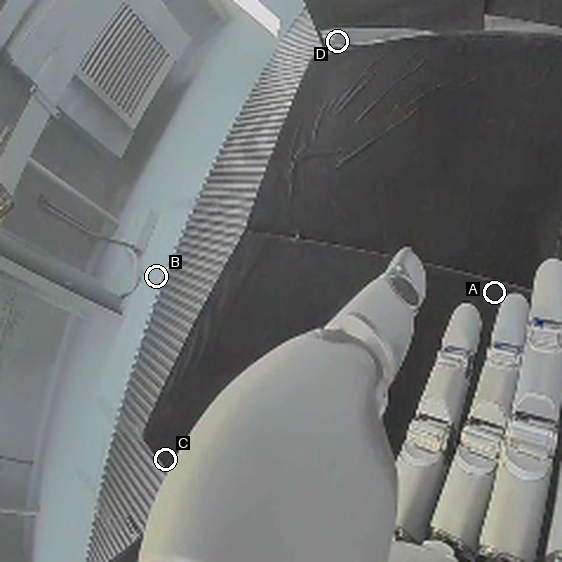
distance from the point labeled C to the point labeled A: 107 centimetres
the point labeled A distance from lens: 61 centimetres
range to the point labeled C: 100 centimetres
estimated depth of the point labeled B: 165 centimetres
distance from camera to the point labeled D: 136 centimetres
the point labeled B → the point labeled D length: 126 centimetres
